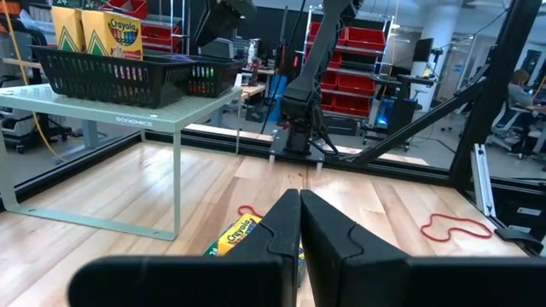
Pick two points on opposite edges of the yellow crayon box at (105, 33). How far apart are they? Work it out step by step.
Actual span ~ 7.1 cm
Endpoints: (84, 31), (140, 37)
Span in the image = sqrt((140 - 84)**2 + (37 - 31)**2) = 56 px
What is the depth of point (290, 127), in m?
0.62
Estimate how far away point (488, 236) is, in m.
0.44
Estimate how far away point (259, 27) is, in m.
3.61
